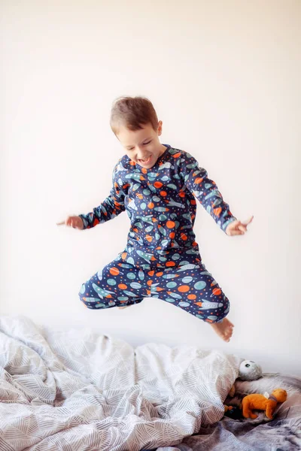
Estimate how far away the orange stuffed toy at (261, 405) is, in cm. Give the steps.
Edges: (241, 408), (286, 399)
True size ≈ 17.9 cm
Size in the image = √((286 − 241)² + (408 − 399)²) = 46 px
Focal length ≈ 470 px
Distance = focal length × true size ÷ size in the image = 470 × 17.9 ÷ 46 = 182.9 cm
